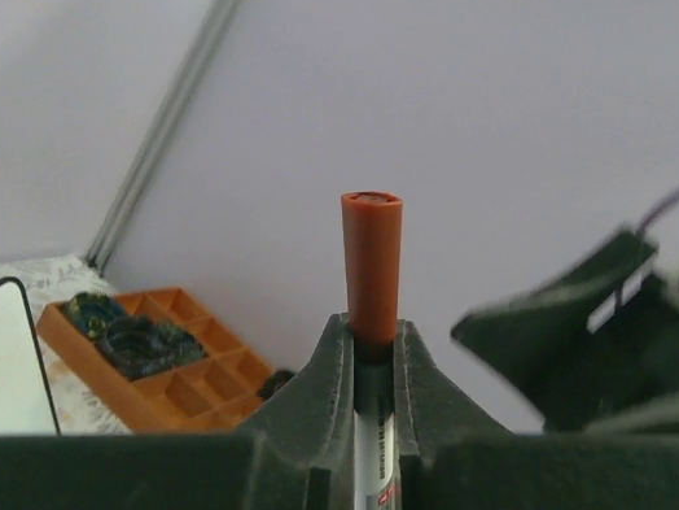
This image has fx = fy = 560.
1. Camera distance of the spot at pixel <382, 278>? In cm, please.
11.6 cm
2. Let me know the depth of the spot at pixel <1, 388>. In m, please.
0.526 m
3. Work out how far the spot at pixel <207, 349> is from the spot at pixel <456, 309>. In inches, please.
15.3 in
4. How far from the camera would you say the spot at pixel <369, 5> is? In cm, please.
85.0 cm
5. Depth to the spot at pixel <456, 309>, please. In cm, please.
83.6 cm
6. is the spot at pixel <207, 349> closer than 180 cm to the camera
yes
